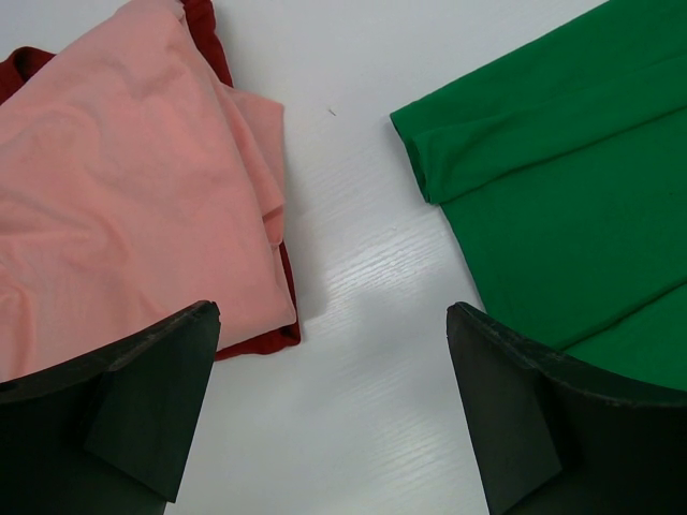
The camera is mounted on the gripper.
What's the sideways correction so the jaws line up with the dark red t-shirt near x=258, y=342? Seen from the wrist camera, the dark red t-shirt near x=258, y=342 is offset from the fingertips by 52 millimeters to the left.
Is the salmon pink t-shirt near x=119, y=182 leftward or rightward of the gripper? In the photo, the salmon pink t-shirt near x=119, y=182 is found to the left of the gripper.
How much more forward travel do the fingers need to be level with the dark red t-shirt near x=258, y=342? The fingertips would draw level with the dark red t-shirt near x=258, y=342 after a forward move of 51 millimeters.
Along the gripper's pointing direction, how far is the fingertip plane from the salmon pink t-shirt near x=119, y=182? Measured along the approach axis, the fingertips are short of the salmon pink t-shirt near x=119, y=182 by 125 millimeters.
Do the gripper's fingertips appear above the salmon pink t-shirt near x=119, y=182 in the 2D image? No.
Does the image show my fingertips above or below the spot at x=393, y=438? In the image, the fingertips are above the spot at x=393, y=438.
